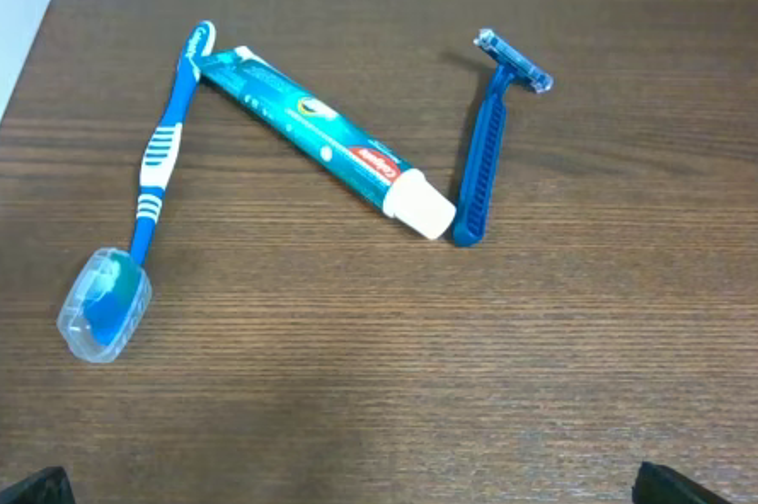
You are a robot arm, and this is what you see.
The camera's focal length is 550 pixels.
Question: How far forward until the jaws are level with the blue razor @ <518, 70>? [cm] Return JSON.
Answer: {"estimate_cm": 21.8}

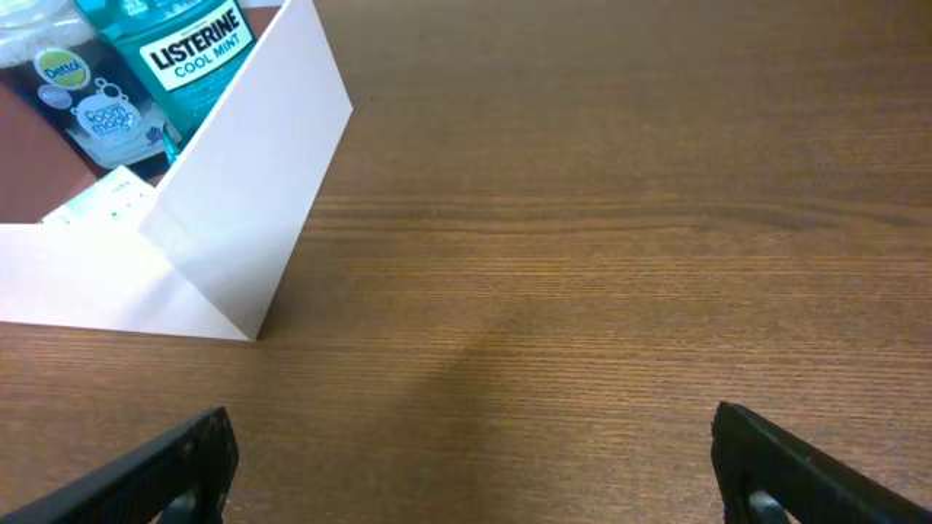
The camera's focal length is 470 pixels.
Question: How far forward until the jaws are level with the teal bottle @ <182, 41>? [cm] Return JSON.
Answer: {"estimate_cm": 19.7}

